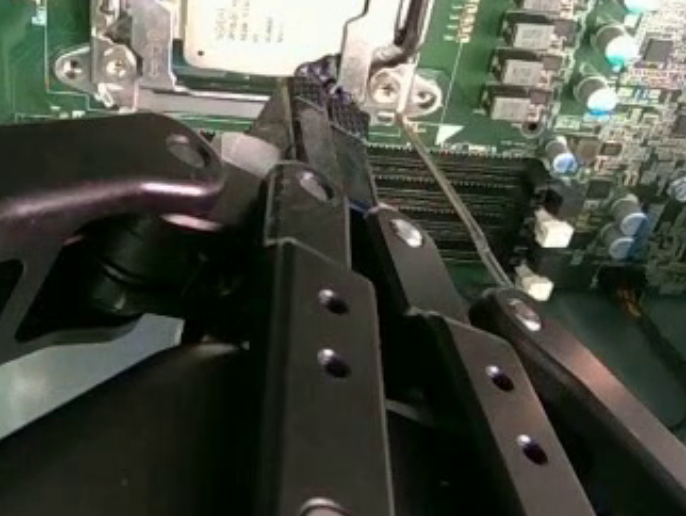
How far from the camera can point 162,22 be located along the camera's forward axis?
7.81 inches

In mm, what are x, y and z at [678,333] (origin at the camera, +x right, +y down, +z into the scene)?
(100, 22, 269)

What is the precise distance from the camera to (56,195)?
0.290 ft

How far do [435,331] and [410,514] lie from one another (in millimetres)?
26

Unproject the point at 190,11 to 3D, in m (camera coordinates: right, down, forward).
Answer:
(-0.037, -0.060, 0.197)

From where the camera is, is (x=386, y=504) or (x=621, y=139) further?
(x=621, y=139)

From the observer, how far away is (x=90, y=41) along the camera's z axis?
0.208m

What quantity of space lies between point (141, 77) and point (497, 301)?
0.407 ft

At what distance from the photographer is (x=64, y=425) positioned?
0.072 metres

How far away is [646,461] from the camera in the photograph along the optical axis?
10.3 centimetres

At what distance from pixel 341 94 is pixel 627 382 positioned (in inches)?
5.44

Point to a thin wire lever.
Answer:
(461, 212)

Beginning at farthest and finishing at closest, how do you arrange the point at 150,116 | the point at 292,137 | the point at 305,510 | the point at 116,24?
1. the point at 116,24
2. the point at 292,137
3. the point at 150,116
4. the point at 305,510

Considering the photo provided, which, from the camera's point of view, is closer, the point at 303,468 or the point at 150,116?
the point at 303,468

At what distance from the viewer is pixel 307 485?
0.069m

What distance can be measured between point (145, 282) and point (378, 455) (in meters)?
0.043

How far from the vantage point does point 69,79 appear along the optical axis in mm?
212

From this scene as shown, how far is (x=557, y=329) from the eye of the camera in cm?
12.4
